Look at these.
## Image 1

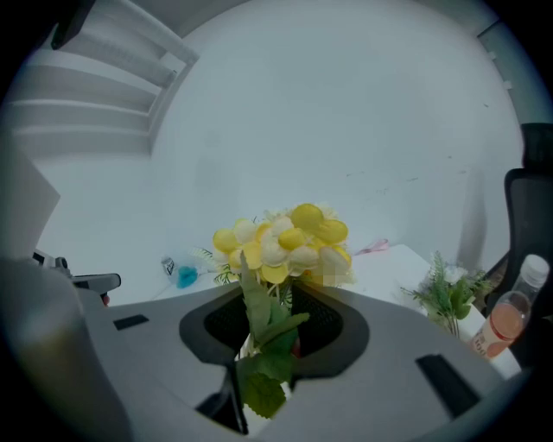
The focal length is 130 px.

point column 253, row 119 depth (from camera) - 439 mm
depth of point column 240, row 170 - 502 mm
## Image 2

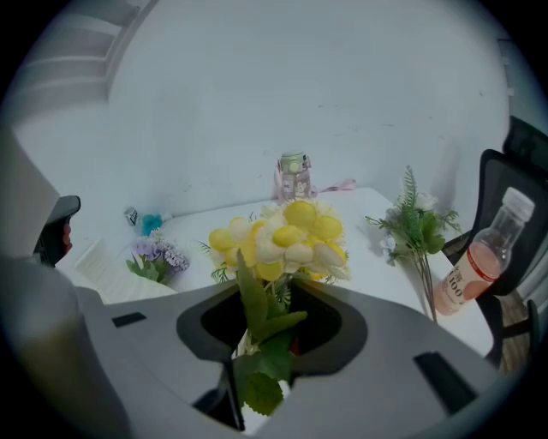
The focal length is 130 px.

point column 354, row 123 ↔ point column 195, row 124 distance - 571 mm
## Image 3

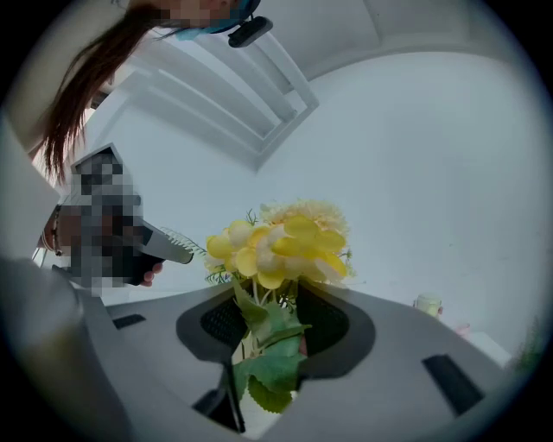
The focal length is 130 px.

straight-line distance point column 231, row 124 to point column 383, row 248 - 1151 mm
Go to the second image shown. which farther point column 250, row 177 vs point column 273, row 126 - Point column 250, row 177
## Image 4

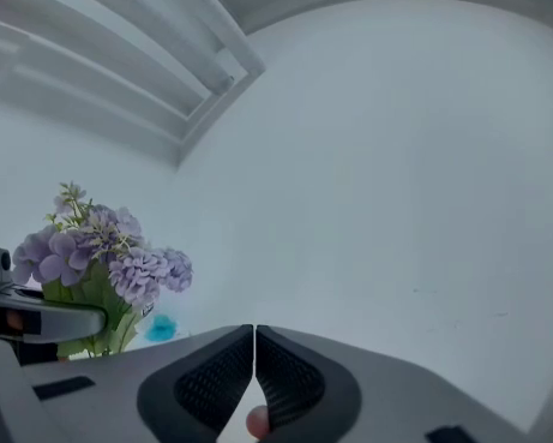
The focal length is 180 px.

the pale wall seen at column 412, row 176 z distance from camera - 437 mm
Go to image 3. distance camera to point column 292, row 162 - 752 mm
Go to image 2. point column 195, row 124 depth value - 378 mm
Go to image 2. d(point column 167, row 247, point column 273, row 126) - 474 mm
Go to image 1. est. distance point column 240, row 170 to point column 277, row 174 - 156 mm
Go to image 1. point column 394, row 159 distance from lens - 361 mm
